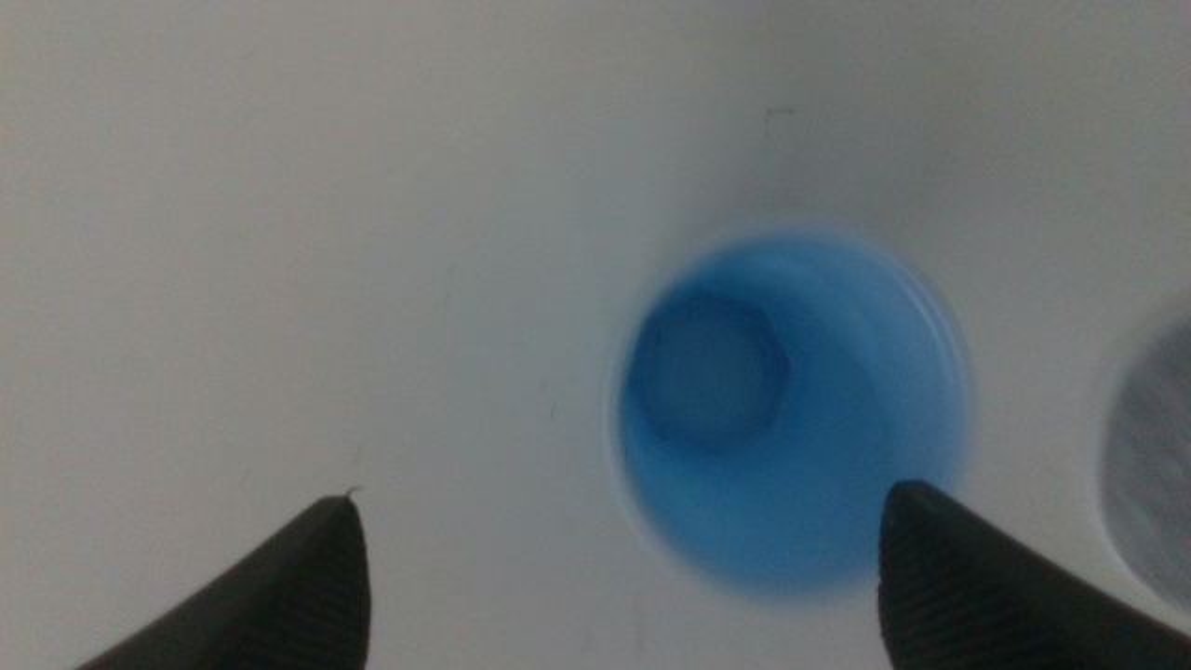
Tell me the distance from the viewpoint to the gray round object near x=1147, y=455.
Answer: Roughly 24.1 centimeters.
